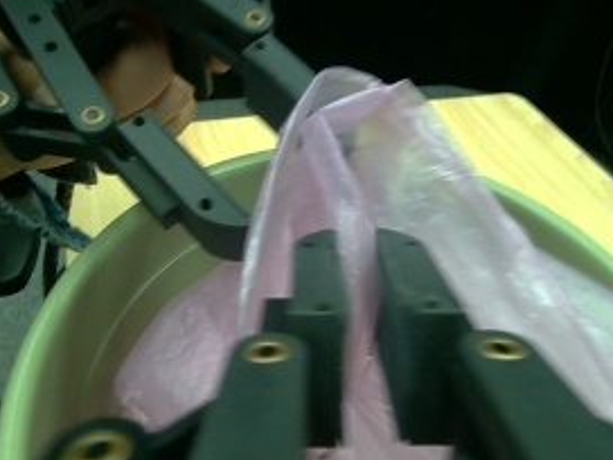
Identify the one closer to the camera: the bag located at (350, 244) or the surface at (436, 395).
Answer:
Comparing how far the bag located at (350, 244) and the surface at (436, 395) are from the camera, the nearer is the surface at (436, 395).
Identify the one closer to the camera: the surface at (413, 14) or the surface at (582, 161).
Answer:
Comparing how far the surface at (413, 14) and the surface at (582, 161) are from the camera, the nearer is the surface at (582, 161).
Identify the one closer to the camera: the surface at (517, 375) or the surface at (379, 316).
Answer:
Comparing how far the surface at (517, 375) and the surface at (379, 316) are from the camera, the nearer is the surface at (517, 375).
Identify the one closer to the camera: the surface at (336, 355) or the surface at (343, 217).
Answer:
Comparing how far the surface at (336, 355) and the surface at (343, 217) are from the camera, the nearer is the surface at (336, 355).
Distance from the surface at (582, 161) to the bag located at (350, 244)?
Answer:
Measured in 3D, the distance from the bag located at (350, 244) to the surface at (582, 161) is 610 millimetres.
